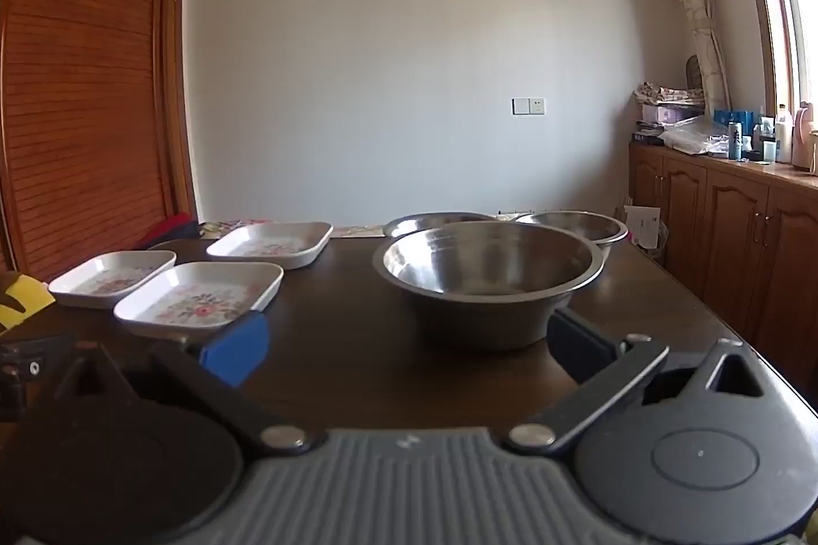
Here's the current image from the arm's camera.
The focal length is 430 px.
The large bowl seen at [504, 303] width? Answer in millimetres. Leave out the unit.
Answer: 122
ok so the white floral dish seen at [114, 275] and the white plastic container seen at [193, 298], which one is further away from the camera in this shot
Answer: white floral dish
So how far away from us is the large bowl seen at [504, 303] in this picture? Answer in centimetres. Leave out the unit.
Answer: 24.0
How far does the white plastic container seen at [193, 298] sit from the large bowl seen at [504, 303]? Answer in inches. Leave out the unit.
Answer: 11.8
